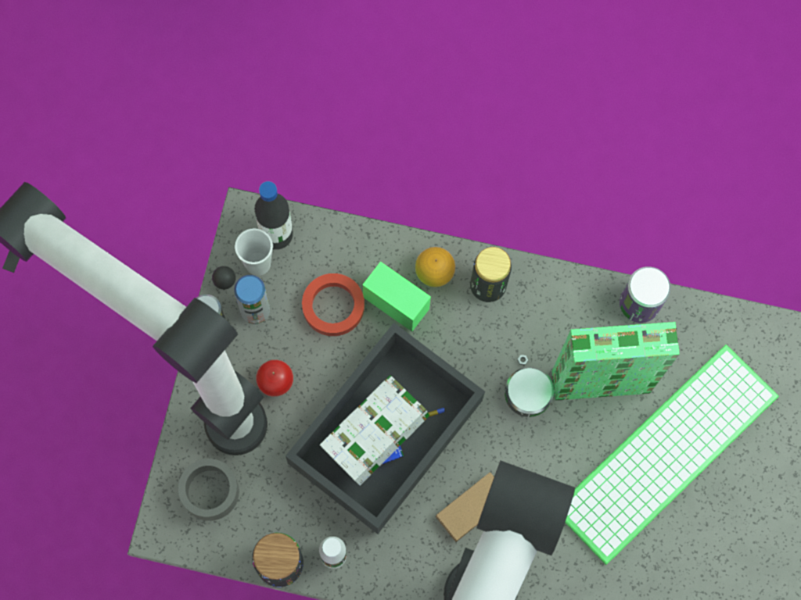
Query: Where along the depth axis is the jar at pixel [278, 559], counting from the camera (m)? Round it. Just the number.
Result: 2.5
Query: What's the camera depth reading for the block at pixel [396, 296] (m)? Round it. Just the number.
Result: 2.7
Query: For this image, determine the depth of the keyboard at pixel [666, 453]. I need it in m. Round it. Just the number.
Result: 2.7
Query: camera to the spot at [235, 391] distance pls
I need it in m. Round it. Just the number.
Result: 2.4
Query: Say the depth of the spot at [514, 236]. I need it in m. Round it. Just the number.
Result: 3.6
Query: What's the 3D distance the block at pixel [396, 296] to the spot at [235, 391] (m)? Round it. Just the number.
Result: 0.4
